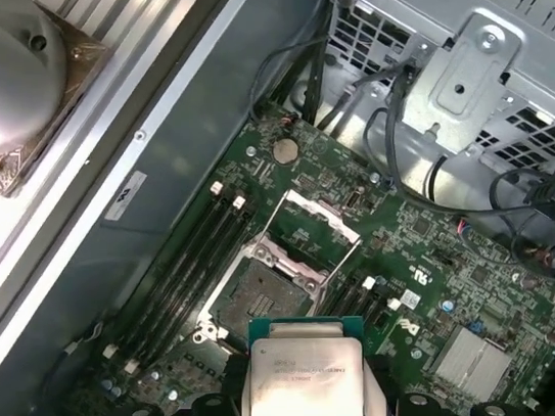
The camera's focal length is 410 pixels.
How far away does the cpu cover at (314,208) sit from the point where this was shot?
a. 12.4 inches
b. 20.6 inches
a
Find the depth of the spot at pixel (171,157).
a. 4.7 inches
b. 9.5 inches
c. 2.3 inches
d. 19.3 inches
b
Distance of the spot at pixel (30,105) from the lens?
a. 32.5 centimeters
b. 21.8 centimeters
a
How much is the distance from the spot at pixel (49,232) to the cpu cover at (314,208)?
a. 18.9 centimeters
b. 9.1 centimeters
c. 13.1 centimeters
a
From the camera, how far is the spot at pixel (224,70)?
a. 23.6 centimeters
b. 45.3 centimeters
a
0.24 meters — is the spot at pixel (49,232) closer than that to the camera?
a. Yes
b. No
a
